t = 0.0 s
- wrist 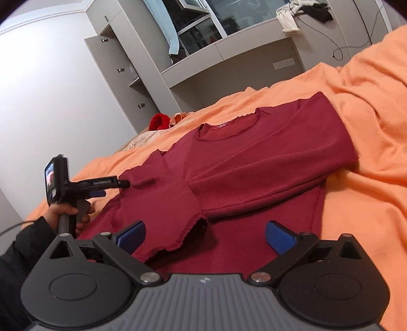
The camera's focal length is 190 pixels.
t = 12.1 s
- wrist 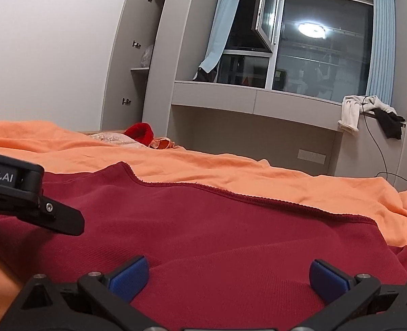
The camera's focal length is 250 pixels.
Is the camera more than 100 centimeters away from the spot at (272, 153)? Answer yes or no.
Yes

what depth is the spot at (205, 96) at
Looks like 194.3 centimeters.

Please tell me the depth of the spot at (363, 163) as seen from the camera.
The spot at (363, 163) sits about 147.9 centimeters away.

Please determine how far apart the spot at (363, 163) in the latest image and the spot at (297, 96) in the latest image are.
roughly 66.7 centimeters

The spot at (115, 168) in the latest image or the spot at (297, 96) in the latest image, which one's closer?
The spot at (115, 168) in the latest image.

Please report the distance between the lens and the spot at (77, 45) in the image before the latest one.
The depth is 140.2 centimeters.

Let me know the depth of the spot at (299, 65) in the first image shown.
It's about 162.3 centimeters away.

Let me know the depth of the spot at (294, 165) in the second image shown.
It's roughly 220.5 centimeters from the lens.

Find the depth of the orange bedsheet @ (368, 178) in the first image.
It's about 12.8 centimeters away.

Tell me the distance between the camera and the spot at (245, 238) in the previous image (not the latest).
15.7 centimeters or so.

